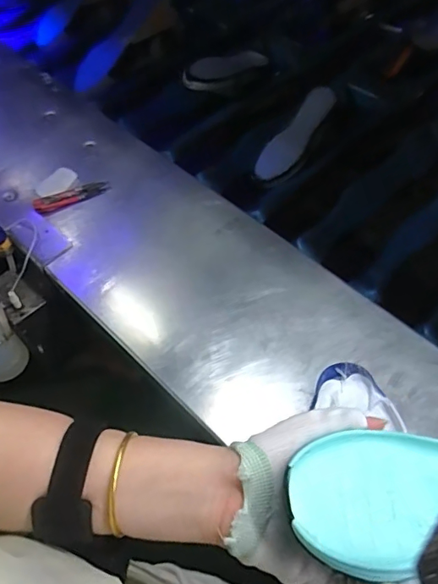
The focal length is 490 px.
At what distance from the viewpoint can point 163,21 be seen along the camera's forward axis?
0.880 m

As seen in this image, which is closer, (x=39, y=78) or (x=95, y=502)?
(x=95, y=502)

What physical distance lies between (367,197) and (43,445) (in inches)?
22.94

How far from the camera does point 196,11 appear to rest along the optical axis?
1017mm

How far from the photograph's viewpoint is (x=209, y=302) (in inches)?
22.72

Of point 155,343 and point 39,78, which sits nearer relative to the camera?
point 155,343

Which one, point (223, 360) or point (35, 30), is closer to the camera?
point (223, 360)

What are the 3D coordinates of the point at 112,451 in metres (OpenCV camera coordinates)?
(-0.067, 0.099, 0.308)

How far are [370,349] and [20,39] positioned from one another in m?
0.917

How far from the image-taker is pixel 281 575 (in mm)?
298

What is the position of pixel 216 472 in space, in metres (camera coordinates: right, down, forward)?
(-0.002, 0.108, 0.297)

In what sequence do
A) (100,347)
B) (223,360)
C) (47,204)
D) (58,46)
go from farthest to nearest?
(58,46)
(100,347)
(47,204)
(223,360)

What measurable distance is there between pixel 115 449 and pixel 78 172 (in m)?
0.486

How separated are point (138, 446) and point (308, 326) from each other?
286mm

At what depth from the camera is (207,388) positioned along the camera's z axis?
1.697 feet

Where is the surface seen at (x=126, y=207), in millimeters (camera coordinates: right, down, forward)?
(-124, -113, 662)

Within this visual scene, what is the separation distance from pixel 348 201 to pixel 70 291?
0.410 m

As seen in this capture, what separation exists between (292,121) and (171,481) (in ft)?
1.975

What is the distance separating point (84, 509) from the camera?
0.980ft

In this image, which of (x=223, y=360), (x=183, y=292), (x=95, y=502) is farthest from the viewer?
(x=183, y=292)

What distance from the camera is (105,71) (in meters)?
0.872

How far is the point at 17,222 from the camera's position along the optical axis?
2.138ft

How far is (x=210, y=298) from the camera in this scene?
1.903ft
